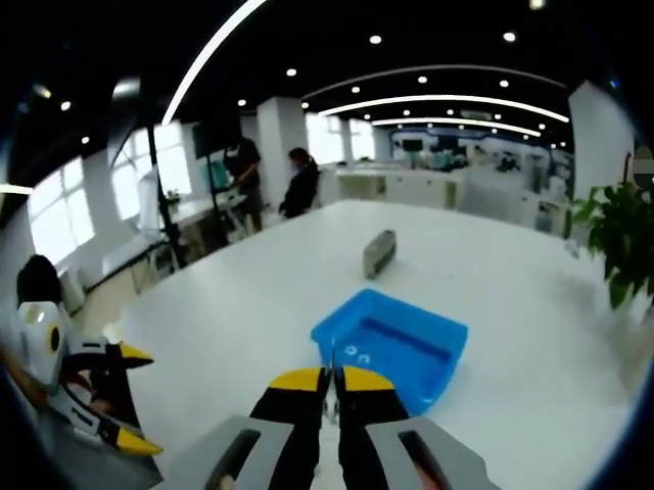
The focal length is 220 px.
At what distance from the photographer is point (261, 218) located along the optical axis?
2.566 meters

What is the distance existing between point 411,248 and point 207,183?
167.4cm

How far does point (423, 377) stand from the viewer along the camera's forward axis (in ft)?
0.748

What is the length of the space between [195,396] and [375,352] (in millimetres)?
267

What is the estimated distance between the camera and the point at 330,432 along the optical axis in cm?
18.1

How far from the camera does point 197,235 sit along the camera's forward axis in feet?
7.651

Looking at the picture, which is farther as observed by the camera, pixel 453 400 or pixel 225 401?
pixel 225 401

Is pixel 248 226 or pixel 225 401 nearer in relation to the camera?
pixel 225 401

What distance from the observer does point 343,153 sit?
5438mm

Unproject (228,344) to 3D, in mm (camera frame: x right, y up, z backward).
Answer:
(-169, -141, -312)

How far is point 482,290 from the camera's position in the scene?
1.183 feet

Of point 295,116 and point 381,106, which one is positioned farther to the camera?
point 381,106

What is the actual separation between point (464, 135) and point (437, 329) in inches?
233.11

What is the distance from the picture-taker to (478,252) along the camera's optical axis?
499 mm

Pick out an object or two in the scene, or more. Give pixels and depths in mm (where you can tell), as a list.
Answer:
- thin tweezers [332,359]
- container [409,357]: 261 mm

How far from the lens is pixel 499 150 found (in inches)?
136.26

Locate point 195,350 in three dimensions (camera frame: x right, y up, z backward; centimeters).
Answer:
(-23.1, -15.6, -29.6)

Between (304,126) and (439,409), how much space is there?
4.517 metres
